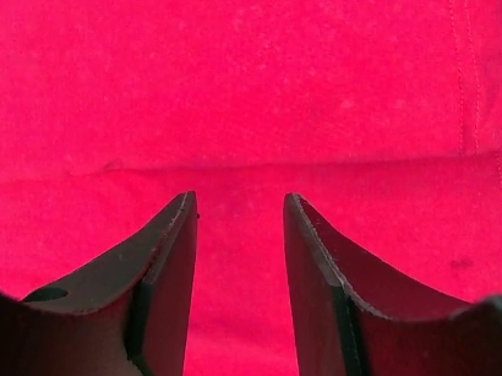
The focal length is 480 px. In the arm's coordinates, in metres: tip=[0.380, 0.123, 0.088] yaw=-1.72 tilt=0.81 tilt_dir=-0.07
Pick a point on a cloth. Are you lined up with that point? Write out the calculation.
Cloth: pixel (251, 28)
Spot straight below the gripper: (254, 174)
Offset right in the picture ≈ -0.001 m
Offset up in the picture ≈ 0.066 m
Picture right, in the arm's axes = (cos(yaw), sin(yaw)) = (cos(-1.72), sin(-1.72)) = (-0.149, -0.989)
Picture up, in the arm's axes = (-sin(yaw), cos(yaw)) = (0.989, -0.149)
Move = offset right × picture right + offset up × picture up = -0.001 × (-0.149, -0.989) + 0.066 × (0.989, -0.149) = (0.065, -0.009) m
New position = tip + move = (0.380, 0.123) + (0.065, -0.009) = (0.445, 0.114) m
Length of the move = √(0.065² + (-0.009)²) = 0.066 m
Lined up (within 0.02 m)? 0.066 ≥ 0.02, so no
